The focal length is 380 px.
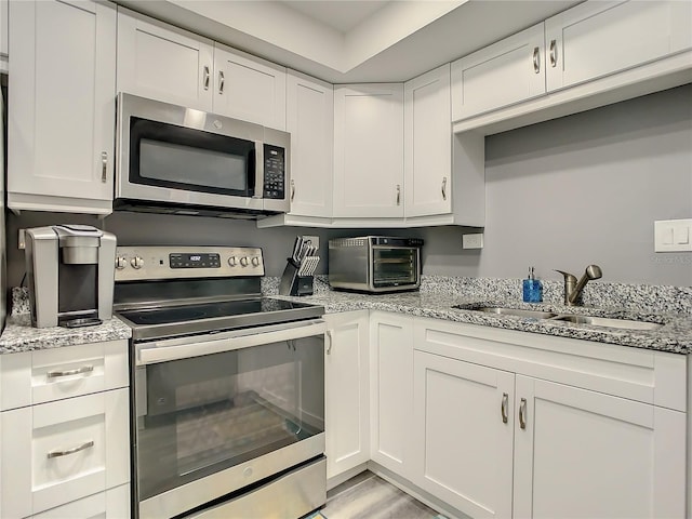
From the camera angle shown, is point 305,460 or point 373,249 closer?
point 305,460

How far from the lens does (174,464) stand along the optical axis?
1.33 metres

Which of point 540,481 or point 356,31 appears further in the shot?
point 356,31

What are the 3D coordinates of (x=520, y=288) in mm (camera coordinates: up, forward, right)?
(-150, 2006, 916)

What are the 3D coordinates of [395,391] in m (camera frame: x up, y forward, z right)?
(-0.64, 1.84, 0.24)

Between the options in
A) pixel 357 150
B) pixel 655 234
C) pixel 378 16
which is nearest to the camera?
pixel 655 234

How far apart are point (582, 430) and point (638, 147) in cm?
121

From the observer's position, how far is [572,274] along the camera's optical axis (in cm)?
184

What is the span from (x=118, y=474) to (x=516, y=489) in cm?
136

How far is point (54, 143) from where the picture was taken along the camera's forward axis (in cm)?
140

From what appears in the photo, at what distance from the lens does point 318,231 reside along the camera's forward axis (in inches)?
99.1

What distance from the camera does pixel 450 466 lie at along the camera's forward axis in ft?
5.22

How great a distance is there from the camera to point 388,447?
1869 mm

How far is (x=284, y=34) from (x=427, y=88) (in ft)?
2.65

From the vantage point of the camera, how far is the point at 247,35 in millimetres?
1731

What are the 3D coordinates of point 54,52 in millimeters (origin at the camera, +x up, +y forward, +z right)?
(756, 1396, -1064)

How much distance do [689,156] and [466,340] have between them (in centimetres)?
113

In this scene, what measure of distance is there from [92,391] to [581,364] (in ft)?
5.05

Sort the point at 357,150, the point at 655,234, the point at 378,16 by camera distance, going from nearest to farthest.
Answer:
the point at 655,234 → the point at 378,16 → the point at 357,150

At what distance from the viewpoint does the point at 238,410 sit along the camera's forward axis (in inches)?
58.1

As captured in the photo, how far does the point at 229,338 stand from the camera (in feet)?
4.71

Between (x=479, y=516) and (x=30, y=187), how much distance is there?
2064mm

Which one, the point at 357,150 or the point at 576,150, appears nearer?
the point at 576,150
